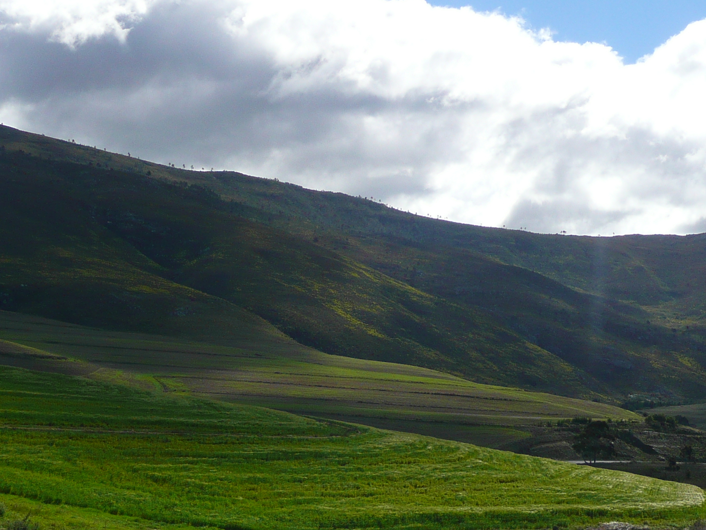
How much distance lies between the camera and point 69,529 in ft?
92.4

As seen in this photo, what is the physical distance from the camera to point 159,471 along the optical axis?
4611cm

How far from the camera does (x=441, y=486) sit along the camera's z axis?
160 ft

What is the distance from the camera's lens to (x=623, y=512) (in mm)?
41609

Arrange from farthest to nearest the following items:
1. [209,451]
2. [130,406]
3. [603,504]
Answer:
[130,406]
[209,451]
[603,504]

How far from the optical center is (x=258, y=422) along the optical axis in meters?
67.9

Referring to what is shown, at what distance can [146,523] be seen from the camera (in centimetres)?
3267

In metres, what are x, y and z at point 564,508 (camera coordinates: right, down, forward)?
(10.78, 12.44, 41.27)

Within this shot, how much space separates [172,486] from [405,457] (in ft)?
71.4

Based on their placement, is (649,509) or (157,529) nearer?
(157,529)

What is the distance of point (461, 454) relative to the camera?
208 ft

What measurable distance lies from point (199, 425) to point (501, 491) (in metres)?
25.5

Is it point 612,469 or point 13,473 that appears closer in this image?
point 13,473

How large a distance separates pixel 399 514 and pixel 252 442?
23.7m

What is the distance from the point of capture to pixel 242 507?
1509 inches

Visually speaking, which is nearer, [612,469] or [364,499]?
[364,499]

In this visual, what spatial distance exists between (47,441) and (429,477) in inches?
905

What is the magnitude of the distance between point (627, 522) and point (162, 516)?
21.2m

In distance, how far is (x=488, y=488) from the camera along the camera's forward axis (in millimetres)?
48973

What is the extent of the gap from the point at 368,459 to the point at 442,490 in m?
10.6

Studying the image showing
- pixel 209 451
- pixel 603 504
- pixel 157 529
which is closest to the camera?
pixel 157 529

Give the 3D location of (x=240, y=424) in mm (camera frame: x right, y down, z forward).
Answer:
(-8807, 12626, 65837)

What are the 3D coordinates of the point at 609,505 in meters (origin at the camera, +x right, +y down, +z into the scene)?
(14.11, 13.21, 44.28)
